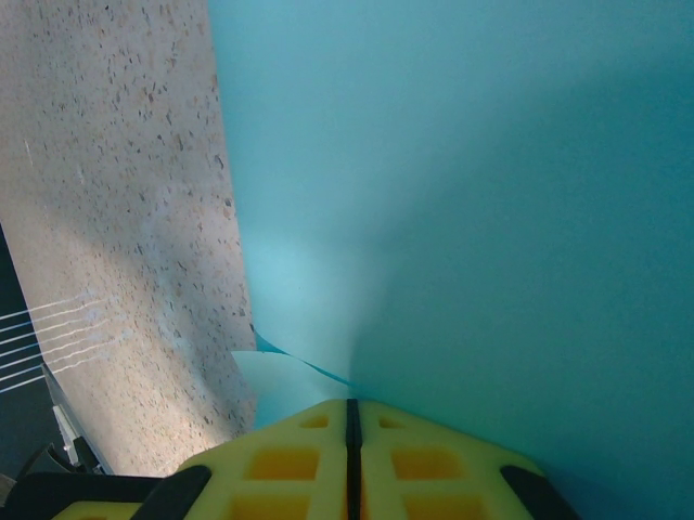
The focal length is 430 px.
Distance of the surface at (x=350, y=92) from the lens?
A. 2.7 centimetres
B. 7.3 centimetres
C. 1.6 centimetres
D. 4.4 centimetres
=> B
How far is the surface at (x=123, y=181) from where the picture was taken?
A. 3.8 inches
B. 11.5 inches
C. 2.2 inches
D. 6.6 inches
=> D
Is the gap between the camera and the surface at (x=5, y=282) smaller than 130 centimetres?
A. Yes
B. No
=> A
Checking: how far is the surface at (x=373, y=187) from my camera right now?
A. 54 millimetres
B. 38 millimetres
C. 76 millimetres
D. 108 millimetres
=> C
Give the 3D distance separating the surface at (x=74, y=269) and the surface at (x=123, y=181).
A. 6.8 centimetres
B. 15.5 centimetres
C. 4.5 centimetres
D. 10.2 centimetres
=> B
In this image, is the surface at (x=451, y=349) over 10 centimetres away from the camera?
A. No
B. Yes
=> A
